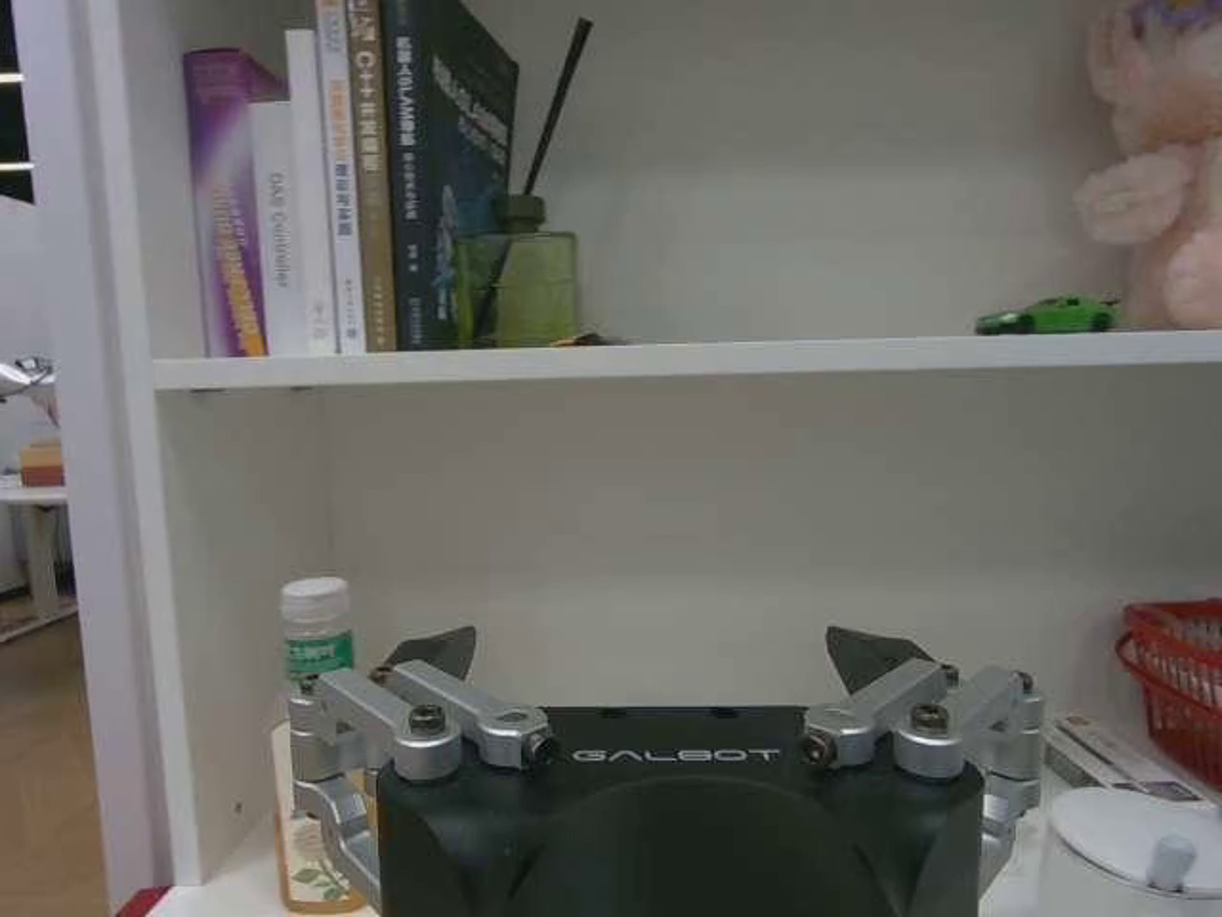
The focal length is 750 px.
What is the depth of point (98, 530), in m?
0.721
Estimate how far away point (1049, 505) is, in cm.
67.6
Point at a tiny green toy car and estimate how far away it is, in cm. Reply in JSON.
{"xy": [1045, 316], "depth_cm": 44.5}
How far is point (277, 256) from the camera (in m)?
0.504
